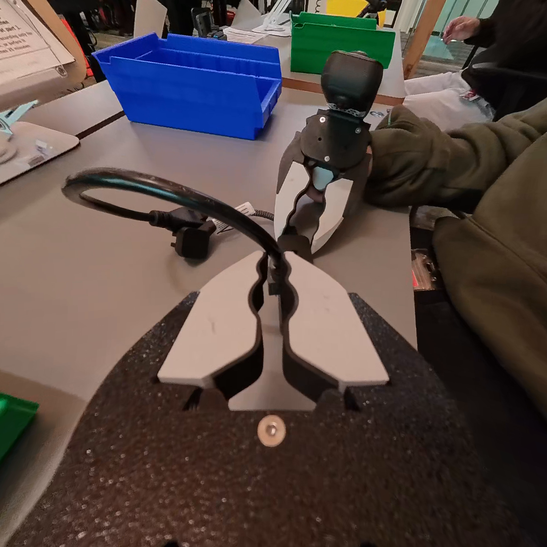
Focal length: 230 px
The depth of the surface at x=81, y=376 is 19.3cm.
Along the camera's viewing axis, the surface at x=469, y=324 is 26.4cm out.
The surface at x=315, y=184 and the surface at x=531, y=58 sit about 107.8cm from each other.
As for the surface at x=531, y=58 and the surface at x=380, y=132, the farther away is the surface at x=531, y=58.
